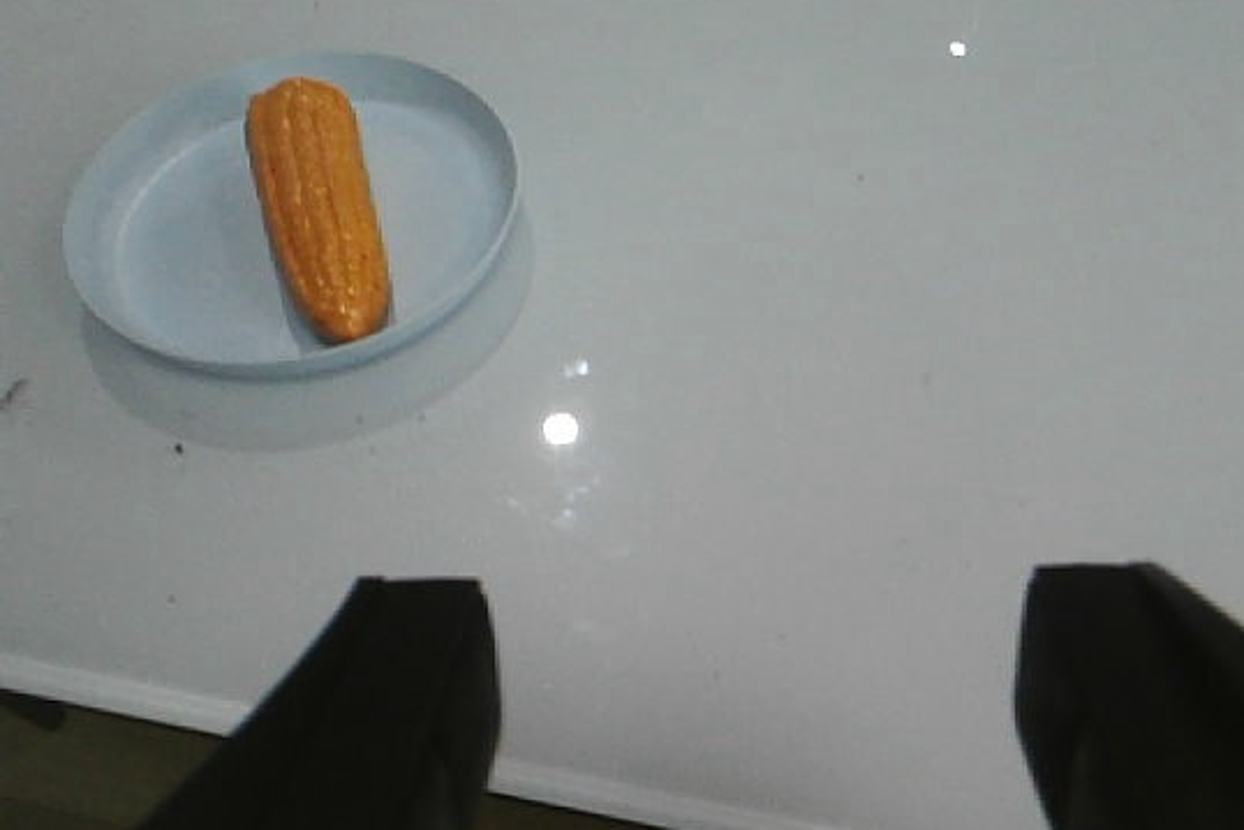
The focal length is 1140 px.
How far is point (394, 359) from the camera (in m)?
0.462
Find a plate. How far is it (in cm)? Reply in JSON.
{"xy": [163, 246], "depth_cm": 49.4}
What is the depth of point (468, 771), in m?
0.100
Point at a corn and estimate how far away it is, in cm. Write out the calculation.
Position in the image: (320, 204)
Endpoints: (264, 221), (372, 198)
Size in pixels = √((372 − 264)² + (221 − 198)²) = 110 px
Actual size ≈ 4.3 cm
Depth = focal length × actual size ÷ size in pixels = 1140 × 4.3 ÷ 110 = 44.6 cm
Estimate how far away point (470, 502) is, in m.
0.421
